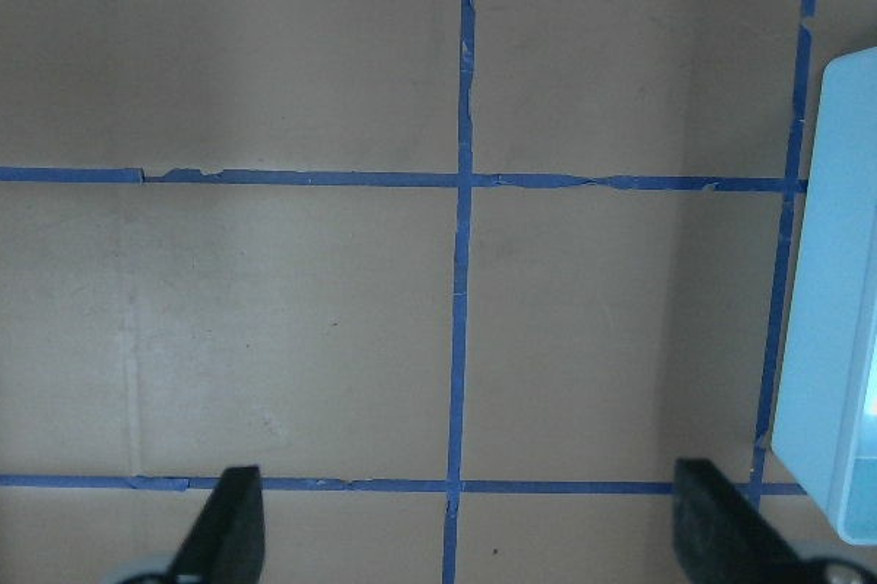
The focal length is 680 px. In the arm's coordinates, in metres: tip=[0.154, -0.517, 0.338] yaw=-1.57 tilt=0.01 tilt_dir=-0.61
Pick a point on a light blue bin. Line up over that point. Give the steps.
Light blue bin: pixel (826, 405)
Going straight down, the gripper lands at: (426, 266)
Gap right in the image ≈ 0.262 m
Gap up in the image ≈ -0.091 m
Image right, in the arm's axes = (cos(yaw), sin(yaw)) = (cos(-1.57), sin(-1.57)) = (0.001, -1.000)
Image up, in the arm's axes = (-sin(yaw), cos(yaw)) = (1.000, 0.001)
Move = gap right × image right + gap up × image up = 0.262 × (0.001, -1.000) + (-0.091) × (1.000, 0.001) = (-0.091, -0.262) m
New position = tip + move = (0.154, -0.517) + (-0.091, -0.262) = (0.063, -0.779) m
Length of the move = √((-0.091)² + (-0.262)²) = 0.277 m
Already lined up (within 0.02 m)? 0.277 ≥ 0.02, so no
